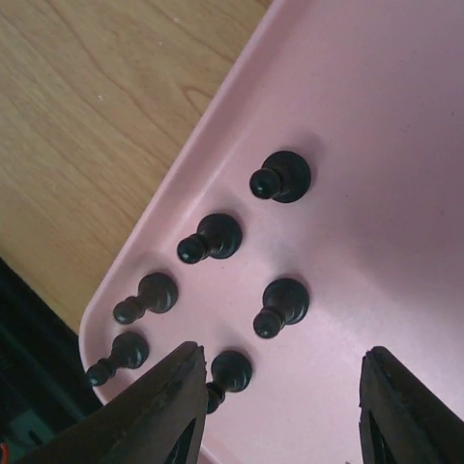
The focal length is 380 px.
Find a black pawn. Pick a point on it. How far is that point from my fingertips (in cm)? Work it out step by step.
Where the fingertips would meet: pixel (287, 365), depth ~ 9.5 cm
Black pawn: pixel (285, 295), depth ~ 12.1 cm
Ahead = object depth - fingertip depth = 12.1 - 9.5 = 2.6 cm
Right of the fingertips ~ 0.0 cm
Down from the fingertips ~ -1.4 cm
Total distance = sqrt(ahead**2 + right**2 + down**2) = sqrt(2.6**2 + 0.0**2 + (-1.4)**2) = 3.0 cm
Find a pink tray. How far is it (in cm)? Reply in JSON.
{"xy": [438, 116], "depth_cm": 10.1}
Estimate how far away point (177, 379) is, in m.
0.074
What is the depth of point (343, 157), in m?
0.111
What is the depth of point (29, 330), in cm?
19.4
